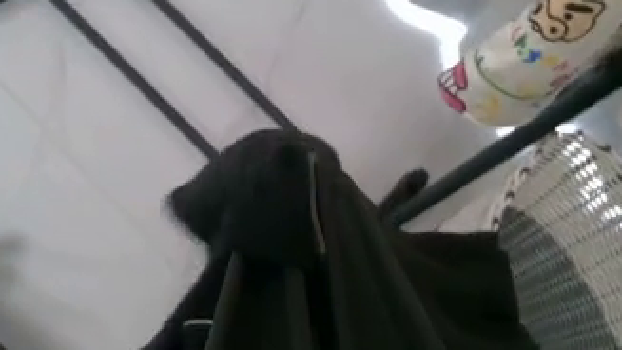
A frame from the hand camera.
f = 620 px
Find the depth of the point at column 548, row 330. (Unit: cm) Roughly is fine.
Approx. 87 centimeters.
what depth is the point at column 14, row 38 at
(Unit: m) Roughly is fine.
Approx. 0.94 meters.
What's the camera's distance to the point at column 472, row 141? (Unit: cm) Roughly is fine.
Approx. 118 centimeters.
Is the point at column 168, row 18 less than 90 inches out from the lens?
Yes.
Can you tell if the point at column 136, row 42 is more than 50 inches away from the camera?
No.
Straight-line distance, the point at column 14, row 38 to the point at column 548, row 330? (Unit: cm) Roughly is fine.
Approx. 90 centimeters.
